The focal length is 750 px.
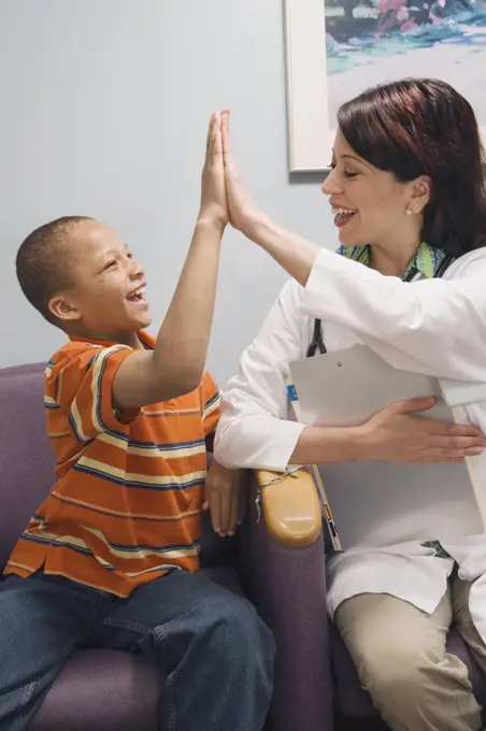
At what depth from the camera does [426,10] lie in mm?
1889

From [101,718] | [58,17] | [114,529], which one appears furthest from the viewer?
[58,17]

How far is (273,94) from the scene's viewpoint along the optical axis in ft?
6.17

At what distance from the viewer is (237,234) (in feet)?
6.27

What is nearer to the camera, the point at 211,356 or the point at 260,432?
the point at 260,432

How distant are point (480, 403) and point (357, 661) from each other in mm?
469

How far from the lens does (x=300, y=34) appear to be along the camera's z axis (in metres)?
1.85

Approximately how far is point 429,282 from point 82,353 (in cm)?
58

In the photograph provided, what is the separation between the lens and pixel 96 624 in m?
1.25

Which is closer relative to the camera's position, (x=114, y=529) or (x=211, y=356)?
(x=114, y=529)

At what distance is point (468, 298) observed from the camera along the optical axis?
1.18 metres

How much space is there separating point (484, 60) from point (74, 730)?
176 cm

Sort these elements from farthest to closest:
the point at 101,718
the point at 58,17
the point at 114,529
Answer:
the point at 58,17
the point at 114,529
the point at 101,718

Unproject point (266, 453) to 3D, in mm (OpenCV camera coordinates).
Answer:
(41, 155, 1332)

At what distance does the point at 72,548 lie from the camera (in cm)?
132

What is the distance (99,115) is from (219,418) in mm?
874

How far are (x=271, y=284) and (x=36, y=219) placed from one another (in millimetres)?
606

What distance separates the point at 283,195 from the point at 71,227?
28.5 inches

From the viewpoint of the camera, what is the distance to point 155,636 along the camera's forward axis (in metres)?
1.17

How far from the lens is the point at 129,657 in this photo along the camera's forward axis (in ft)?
3.92

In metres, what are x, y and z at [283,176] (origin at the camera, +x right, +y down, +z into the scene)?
(0.10, -0.48, 1.91)

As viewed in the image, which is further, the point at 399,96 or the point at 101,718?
the point at 399,96

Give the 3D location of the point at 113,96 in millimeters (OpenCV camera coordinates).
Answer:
(-318, -660, 1843)
